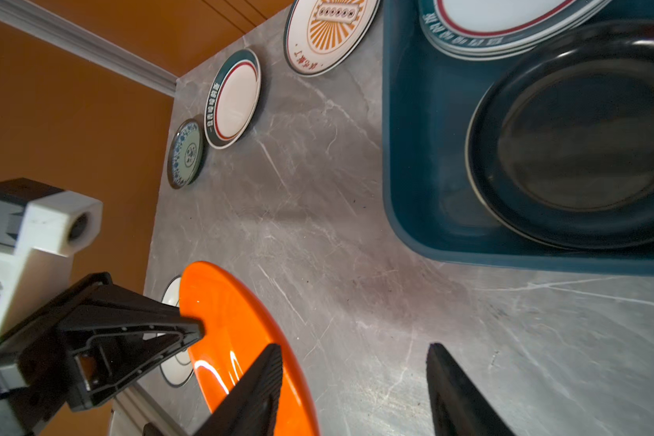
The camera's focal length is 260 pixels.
Q: If the robot picked up the black plate at pixel column 603, row 134, which horizontal direction would it need to carry it to reach the orange plate at pixel column 214, row 286?
A: left
Q: On the screen, which way vertically is the black plate at pixel column 603, row 134 from the orange plate at pixel column 214, row 286? Up or down?
A: up
